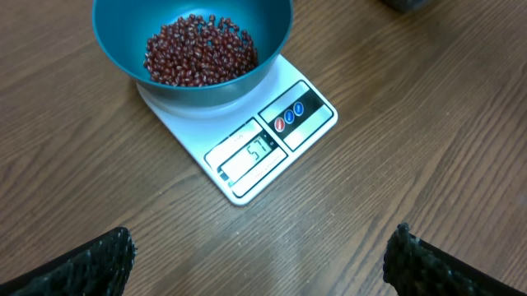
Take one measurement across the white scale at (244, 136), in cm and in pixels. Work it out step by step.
True span ≈ 15.0 cm
Edge pixels: (186, 149), (288, 62)
Span in the image = √((288 - 186)² + (149 - 62)²) = 134 px
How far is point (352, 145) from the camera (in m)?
0.301
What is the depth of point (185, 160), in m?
0.282
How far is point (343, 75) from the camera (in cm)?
33.3
